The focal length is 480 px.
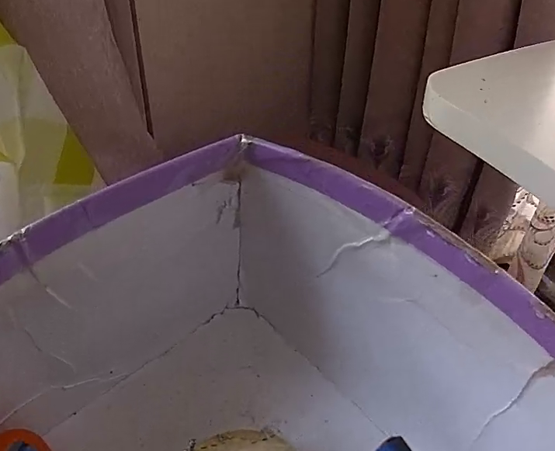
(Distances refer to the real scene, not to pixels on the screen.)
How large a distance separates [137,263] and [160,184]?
0.128 feet

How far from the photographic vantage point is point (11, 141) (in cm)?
27.6

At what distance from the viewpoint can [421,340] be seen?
0.624 feet

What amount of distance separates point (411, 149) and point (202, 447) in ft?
1.88

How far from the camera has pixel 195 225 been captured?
0.696 ft

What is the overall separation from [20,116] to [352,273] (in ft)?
0.80

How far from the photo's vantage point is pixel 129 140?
18.80 inches

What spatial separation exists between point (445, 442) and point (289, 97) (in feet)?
2.12

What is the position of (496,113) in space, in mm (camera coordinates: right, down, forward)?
(113, -62, 226)

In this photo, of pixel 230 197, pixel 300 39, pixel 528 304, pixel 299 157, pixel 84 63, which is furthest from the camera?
pixel 300 39

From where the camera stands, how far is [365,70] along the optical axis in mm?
671

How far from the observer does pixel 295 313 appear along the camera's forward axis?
9.60 inches

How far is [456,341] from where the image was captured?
17.7 cm

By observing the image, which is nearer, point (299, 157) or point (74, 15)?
point (299, 157)

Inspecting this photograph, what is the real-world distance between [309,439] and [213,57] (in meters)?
0.53

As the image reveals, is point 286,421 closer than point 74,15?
Yes

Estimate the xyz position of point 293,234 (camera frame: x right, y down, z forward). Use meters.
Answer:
(0.007, 0.004, 0.215)

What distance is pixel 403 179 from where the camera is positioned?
2.294 ft

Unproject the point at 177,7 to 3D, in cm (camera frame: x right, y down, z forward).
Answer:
(-11.1, -27.3, 54.0)

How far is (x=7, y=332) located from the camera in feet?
0.54

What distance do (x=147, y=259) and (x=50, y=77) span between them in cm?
25.5

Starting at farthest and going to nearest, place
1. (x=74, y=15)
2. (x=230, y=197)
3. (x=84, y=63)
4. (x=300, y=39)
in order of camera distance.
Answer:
(x=300, y=39) > (x=84, y=63) > (x=74, y=15) > (x=230, y=197)

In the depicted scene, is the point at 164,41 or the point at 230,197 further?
the point at 164,41
